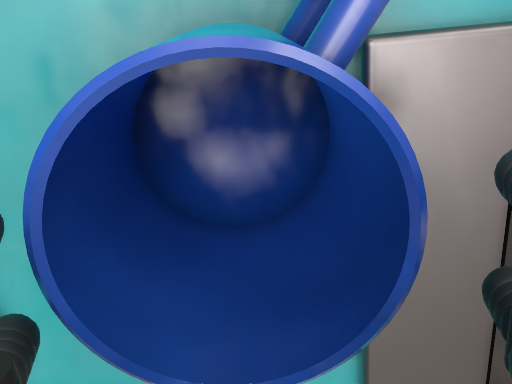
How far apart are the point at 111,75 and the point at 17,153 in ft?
0.41

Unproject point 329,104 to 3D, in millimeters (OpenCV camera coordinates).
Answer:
(27, -32, 176)

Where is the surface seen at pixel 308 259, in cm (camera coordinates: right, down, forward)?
(1.8, 2.3, 16.1)

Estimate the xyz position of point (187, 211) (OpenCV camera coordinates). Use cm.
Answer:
(-2.9, 0.8, 20.1)

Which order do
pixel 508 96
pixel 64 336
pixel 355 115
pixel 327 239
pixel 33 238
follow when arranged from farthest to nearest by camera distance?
1. pixel 64 336
2. pixel 508 96
3. pixel 327 239
4. pixel 355 115
5. pixel 33 238

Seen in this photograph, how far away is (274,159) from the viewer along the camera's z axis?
193 millimetres

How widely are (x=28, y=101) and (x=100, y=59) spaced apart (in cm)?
3.4

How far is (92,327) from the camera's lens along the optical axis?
11.6cm

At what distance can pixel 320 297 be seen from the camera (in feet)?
0.46

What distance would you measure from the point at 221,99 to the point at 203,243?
0.06 meters

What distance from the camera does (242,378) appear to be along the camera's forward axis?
0.408 ft

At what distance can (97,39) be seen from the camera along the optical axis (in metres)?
0.18

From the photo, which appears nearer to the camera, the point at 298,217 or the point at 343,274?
the point at 343,274

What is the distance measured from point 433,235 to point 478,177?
31 mm

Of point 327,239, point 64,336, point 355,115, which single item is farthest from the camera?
point 64,336

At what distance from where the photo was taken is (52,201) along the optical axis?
0.11 m

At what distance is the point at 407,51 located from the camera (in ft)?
0.58

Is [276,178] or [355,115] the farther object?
[276,178]

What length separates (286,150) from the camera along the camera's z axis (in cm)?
19.2

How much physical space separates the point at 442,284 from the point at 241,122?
0.389 ft

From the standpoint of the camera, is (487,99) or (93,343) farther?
(487,99)

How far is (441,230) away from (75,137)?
6.30 inches

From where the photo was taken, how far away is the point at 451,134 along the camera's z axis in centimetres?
19.0
